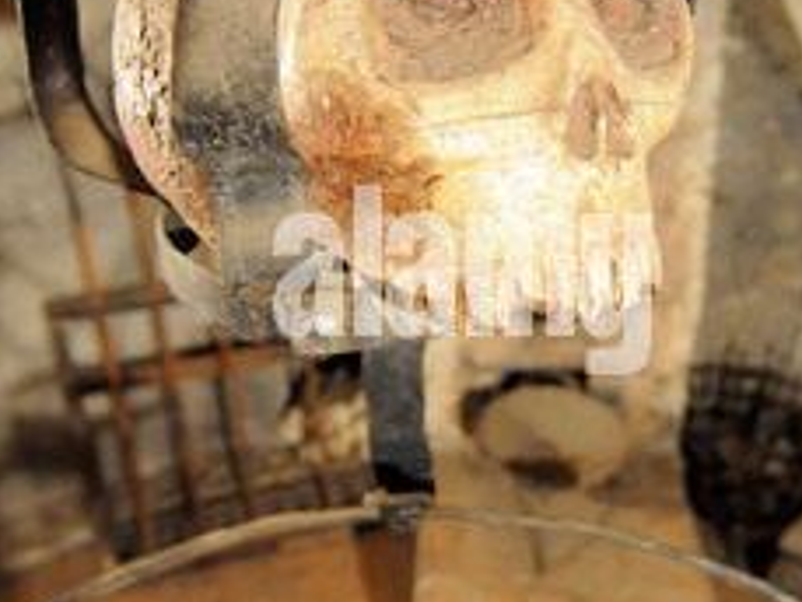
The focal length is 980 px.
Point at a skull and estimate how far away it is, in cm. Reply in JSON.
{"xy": [446, 54], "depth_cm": 29.2}
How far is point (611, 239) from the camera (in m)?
0.299
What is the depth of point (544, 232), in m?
0.293
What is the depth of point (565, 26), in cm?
30.0
